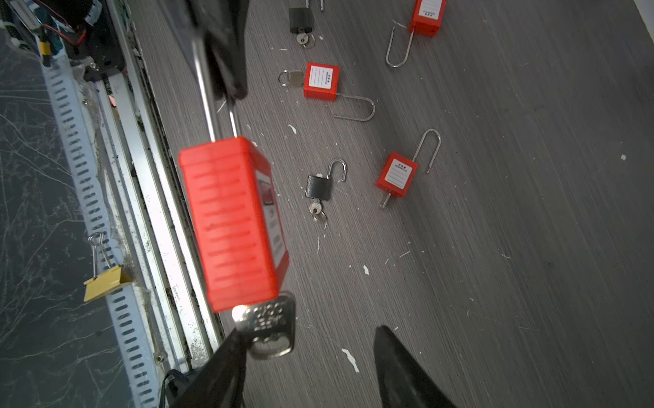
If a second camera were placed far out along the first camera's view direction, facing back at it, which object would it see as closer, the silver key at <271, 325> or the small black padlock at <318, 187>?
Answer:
The small black padlock.
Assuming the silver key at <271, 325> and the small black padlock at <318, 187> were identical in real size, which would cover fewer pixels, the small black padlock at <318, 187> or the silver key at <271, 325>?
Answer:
The small black padlock.
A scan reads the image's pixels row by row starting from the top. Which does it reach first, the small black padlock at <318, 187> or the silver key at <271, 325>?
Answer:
The small black padlock.
